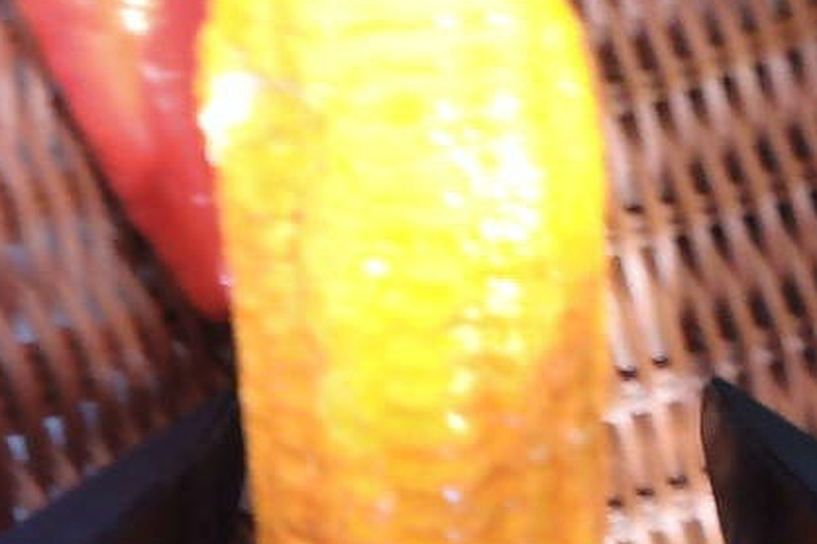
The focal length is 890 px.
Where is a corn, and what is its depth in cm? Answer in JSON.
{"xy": [399, 112], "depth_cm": 9.0}
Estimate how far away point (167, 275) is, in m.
0.131
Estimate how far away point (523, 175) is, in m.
0.092
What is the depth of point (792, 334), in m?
0.140
